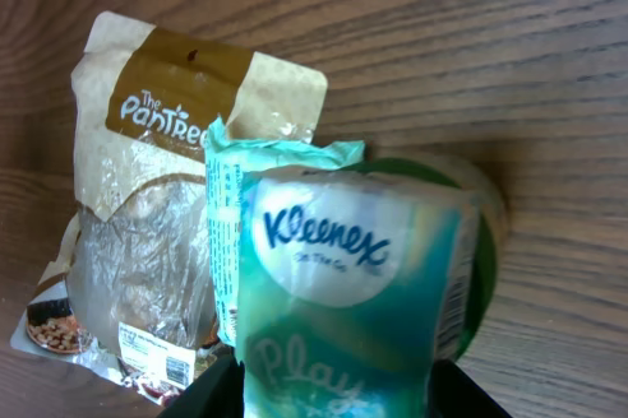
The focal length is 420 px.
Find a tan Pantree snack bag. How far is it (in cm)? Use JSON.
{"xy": [161, 80], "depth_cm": 21.6}
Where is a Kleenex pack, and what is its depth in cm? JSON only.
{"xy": [356, 244], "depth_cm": 8.2}
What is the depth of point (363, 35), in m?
0.188
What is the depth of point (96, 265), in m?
0.236
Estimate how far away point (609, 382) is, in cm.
17.5
